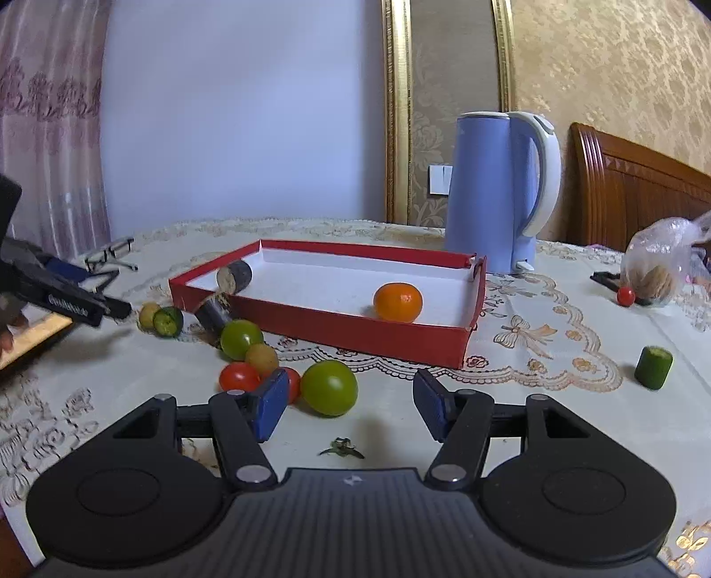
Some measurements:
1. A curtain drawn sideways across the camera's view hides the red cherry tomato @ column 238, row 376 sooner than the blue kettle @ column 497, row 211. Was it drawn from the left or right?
left
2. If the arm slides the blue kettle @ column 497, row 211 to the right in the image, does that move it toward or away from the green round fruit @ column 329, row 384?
away from
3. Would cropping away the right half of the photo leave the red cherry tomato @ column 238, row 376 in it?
yes
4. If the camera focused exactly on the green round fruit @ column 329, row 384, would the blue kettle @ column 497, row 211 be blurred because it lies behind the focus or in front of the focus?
behind the focus
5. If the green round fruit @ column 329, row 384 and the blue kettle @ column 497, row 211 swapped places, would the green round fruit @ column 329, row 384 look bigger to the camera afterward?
no
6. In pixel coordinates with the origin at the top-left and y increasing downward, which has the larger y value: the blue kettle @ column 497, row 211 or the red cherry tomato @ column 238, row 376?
the red cherry tomato
